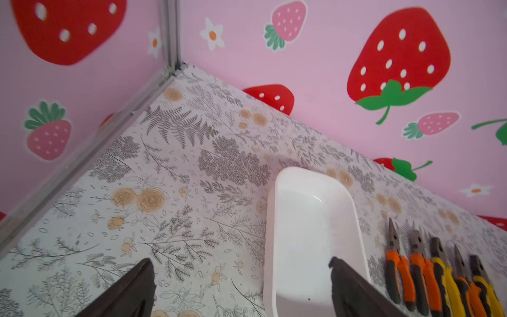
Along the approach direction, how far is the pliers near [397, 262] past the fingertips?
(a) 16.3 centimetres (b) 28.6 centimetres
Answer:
a
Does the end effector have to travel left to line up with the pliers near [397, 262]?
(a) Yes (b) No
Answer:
b
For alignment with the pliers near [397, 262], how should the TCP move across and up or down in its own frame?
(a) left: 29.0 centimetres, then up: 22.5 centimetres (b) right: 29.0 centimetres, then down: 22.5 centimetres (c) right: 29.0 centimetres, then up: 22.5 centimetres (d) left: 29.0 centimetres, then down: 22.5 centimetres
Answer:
b
